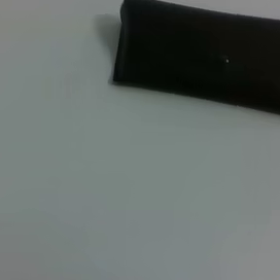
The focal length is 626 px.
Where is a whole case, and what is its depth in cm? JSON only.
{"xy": [228, 70], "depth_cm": 47.7}
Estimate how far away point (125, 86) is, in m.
0.49
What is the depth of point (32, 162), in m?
0.46
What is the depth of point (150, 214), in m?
0.44
